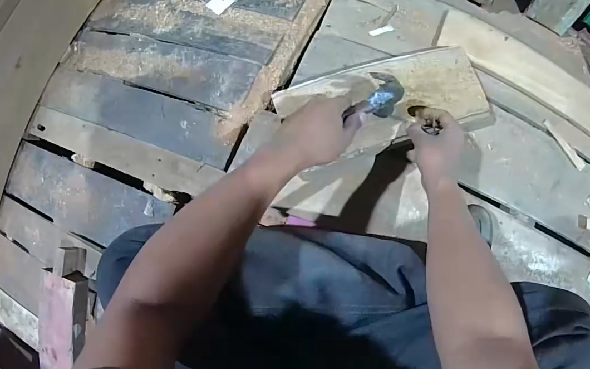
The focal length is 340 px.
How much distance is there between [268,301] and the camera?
379 mm

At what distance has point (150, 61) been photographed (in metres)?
0.630

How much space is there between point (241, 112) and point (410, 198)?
0.328 metres

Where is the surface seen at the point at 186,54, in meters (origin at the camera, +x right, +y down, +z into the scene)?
(-0.219, -0.264, 0.627)

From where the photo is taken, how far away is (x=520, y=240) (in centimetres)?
52.7

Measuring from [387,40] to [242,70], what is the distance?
0.893 feet

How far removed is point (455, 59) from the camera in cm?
52.5

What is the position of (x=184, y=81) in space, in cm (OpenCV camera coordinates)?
(-21.6, -20.3, 62.2)

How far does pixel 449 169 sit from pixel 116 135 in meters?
0.593

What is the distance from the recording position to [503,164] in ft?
1.809

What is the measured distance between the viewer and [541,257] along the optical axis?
0.515 m

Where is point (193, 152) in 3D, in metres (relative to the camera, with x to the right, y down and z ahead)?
(-0.178, -0.060, 0.586)

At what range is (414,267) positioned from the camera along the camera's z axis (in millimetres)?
413

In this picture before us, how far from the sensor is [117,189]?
2.009 feet

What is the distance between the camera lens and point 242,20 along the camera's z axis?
63.1cm

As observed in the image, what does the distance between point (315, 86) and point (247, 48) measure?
0.180 meters

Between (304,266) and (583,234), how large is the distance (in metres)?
0.585
